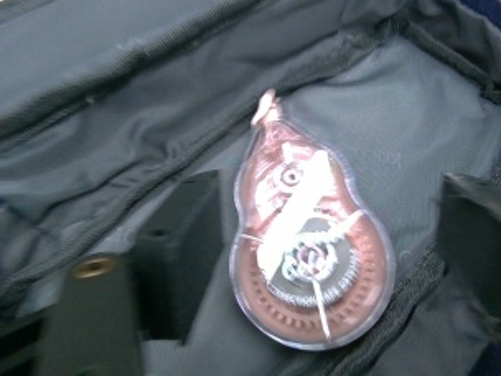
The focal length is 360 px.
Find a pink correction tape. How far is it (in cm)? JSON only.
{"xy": [310, 258], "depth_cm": 10.7}
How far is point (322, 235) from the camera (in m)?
0.113
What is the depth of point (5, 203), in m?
0.113
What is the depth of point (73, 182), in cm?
12.3
